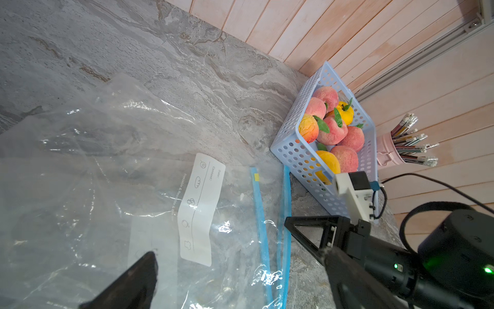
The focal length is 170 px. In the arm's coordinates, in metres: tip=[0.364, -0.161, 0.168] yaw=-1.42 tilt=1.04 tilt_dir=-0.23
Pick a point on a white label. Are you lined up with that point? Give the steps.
White label: at (201, 195)
Spot straight below the gripper: (176, 252)
Error right in the image: about 0.025 m
Error up in the image: about 0.068 m
Image right, in the arm's axes = (cos(yaw), sin(yaw)) = (cos(-1.42), sin(-1.42)) = (0.150, -0.989)
Image up, in the arm's axes = (-sin(yaw), cos(yaw)) = (0.989, 0.150)
Move = error right * image right + error up * image up = 0.025 * (0.150, -0.989) + 0.068 * (0.989, 0.150) = (0.071, -0.015) m
Goal = tip + move = (0.364, -0.161) + (0.071, -0.015) = (0.435, -0.176) m
Distance to move = sqrt(0.071^2 + (-0.015)^2) = 0.073 m
Lined up (within 0.02 m)? 0.073 >= 0.02, so no
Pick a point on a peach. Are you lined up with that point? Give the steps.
Peach: at (347, 157)
Spot straight below the gripper: (176, 252)
Error right in the image: about 0.345 m
Error up in the image: about 0.182 m
Image right, in the arm's axes = (cos(yaw), sin(yaw)) = (cos(-1.42), sin(-1.42)) = (0.150, -0.989)
Image up, in the arm's axes = (-sin(yaw), cos(yaw)) = (0.989, 0.150)
Move = error right * image right + error up * image up = 0.345 * (0.150, -0.989) + 0.182 * (0.989, 0.150) = (0.232, -0.314) m
Goal = tip + move = (0.364, -0.161) + (0.232, -0.314) = (0.596, -0.475) m
Distance to move = sqrt(0.232^2 + (-0.314)^2) = 0.390 m
Lined up (within 0.02 m)? 0.390 >= 0.02, so no
